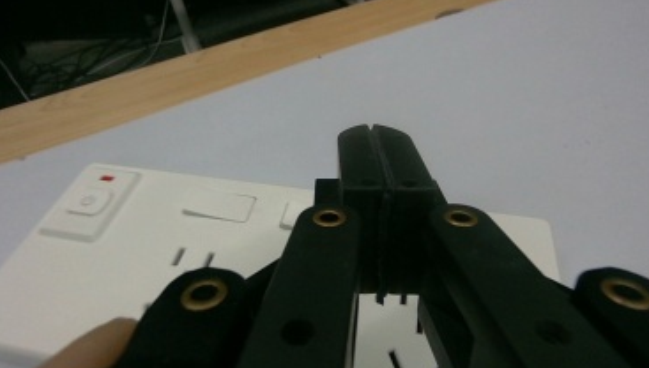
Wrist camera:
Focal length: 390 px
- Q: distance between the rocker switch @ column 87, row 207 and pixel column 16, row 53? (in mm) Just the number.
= 1895
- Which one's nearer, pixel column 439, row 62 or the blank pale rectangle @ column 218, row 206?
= blank pale rectangle @ column 218, row 206
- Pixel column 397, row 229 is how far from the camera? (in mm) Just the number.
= 86
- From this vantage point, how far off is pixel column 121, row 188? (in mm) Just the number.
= 180
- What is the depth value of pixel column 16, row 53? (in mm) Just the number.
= 1592
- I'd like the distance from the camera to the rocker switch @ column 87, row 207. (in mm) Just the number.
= 173
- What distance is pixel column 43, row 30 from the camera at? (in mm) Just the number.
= 1590
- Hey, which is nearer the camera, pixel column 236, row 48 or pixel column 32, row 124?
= pixel column 32, row 124
